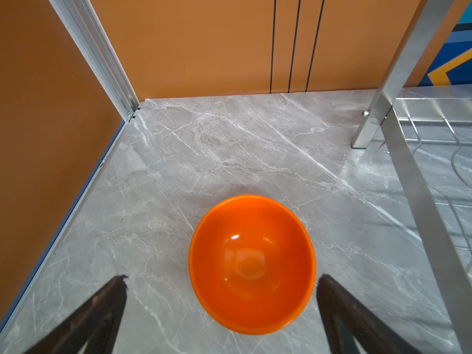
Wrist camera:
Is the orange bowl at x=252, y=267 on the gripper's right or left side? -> right
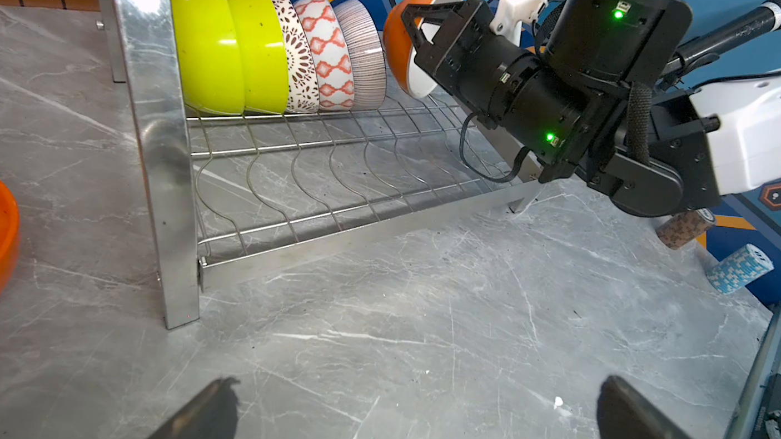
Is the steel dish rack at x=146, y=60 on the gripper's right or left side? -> left
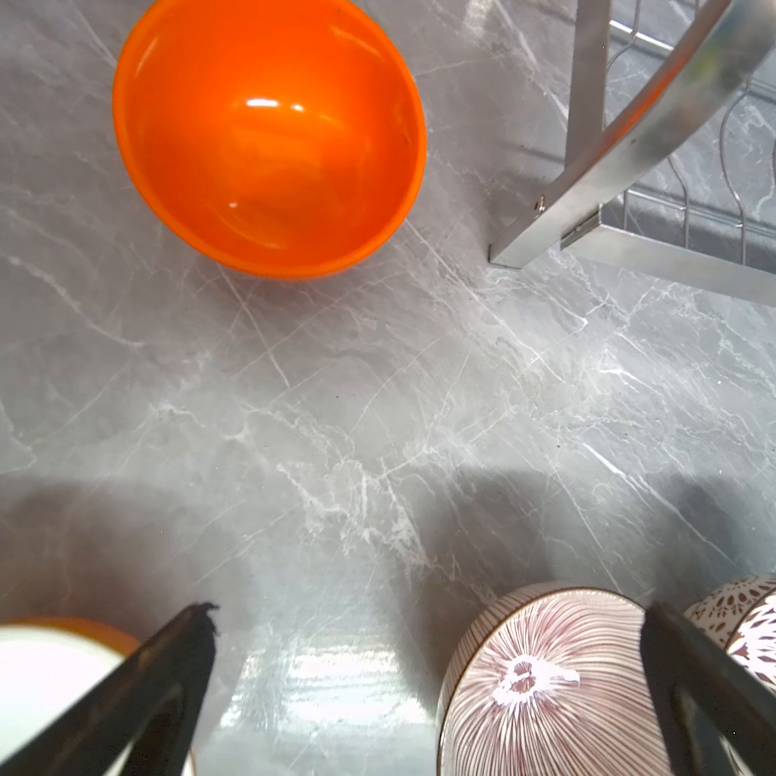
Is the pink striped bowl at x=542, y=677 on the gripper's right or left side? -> right
